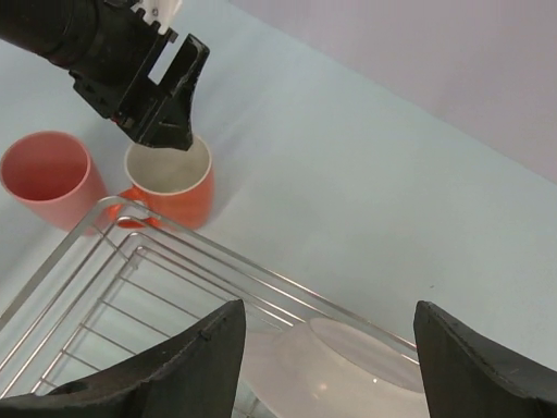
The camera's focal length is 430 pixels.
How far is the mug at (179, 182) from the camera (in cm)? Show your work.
True span ≈ 8.5 cm
Opposite edges: (132, 182), (213, 182)
Apparent span = 213 - 132 = 81 px
Distance = focal length × true span / apparent span = 430 × 8.5 / 81 = 45.1 cm
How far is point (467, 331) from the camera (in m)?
0.114
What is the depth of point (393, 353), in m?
0.387
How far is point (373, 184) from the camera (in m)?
0.561
